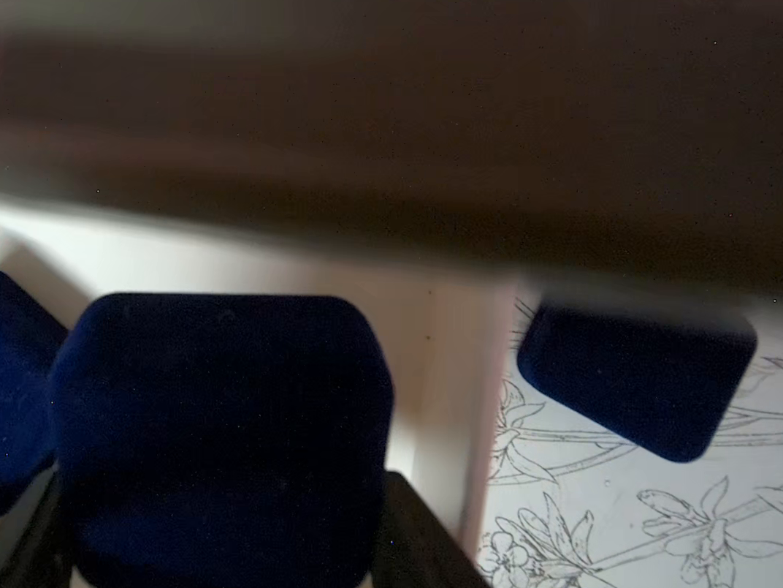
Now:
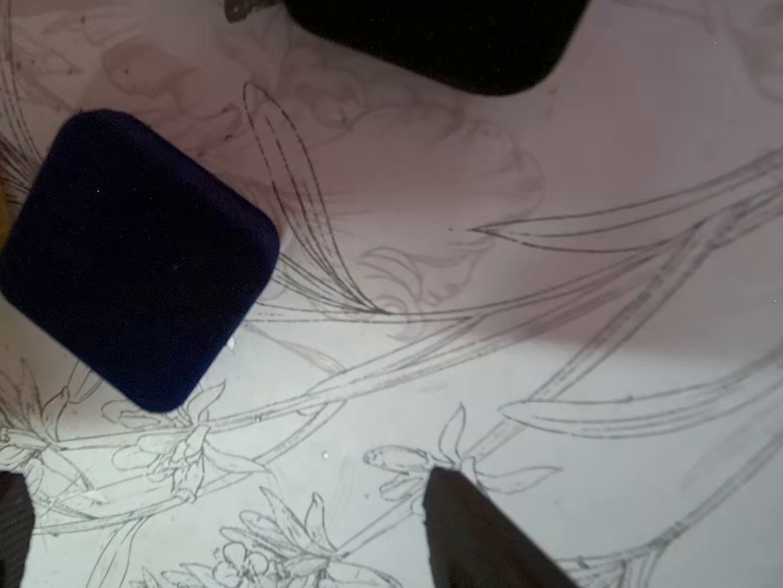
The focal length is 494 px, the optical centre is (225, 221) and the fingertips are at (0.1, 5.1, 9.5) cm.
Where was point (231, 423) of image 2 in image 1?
[538, 435]
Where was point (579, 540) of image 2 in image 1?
out of view
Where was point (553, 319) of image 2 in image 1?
out of view
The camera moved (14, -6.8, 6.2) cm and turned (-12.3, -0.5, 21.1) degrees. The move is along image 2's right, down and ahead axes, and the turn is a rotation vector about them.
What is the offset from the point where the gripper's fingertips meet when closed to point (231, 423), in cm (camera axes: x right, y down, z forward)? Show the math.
Same point in image 1: (538, 435)
Lens distortion: small
With the camera's turn undone = (538, 435) rotated by (12.3, 0.5, -21.1) degrees = (566, 201)
Disparity in x = 566 − 231 = 335 px
Pixels from centre = 566 − 225 = 341 px
Depth = (focal length × move right − pixels from centre × move ahead) ÷ disparity = (494 × 14 − 341 × 6.2) ÷ 335 = (6916 − 2114.2) ÷ 335 = 4801.8 ÷ 335 = 14.3 cm
Right of the camera ≈ 0.2 cm
Down from the camera ≈ 5.5 cm
Offset = (right, down, depth) − fingertips = (0.2, 5.5, 14.3) − (0.1, 5.1, 9.5) = (0.1, 0.4, 4.8) cm
Would the fingertips close on that exact spot? no
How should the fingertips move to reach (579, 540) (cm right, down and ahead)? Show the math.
Same point in image 1: out of view, so can't triangulate
Depth ≈ 12.7 cm
Right of the camera ≈ 9.2 cm
Down from the camera ≈ 7.7 cm
Offset = (right, down, depth) − fingertips = (9.2, 7.7, 12.7) − (0.1, 5.1, 9.5) = (9.1, 2.6, 3.2) cm
Would the fingertips close on that exact spot? no
